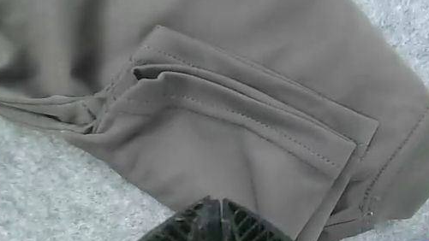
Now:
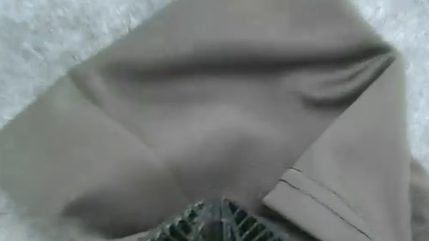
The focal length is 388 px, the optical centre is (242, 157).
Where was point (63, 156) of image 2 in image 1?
out of view
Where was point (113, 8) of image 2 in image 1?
out of view
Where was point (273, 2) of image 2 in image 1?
out of view
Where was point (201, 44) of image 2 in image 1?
out of view
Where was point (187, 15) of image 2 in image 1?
out of view
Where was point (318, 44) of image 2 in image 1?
out of view
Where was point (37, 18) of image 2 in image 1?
out of view
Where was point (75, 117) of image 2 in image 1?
out of view
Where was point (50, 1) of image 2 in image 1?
out of view
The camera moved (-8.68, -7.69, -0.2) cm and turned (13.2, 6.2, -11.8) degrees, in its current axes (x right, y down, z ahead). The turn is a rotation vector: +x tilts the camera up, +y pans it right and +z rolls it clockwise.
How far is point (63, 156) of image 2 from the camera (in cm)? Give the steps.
Same point in image 1: out of view, so can't triangulate
Estimated depth ≈ 15.4 cm
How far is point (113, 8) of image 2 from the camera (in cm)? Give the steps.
Same point in image 1: out of view, so can't triangulate
Estimated depth ≈ 16.3 cm
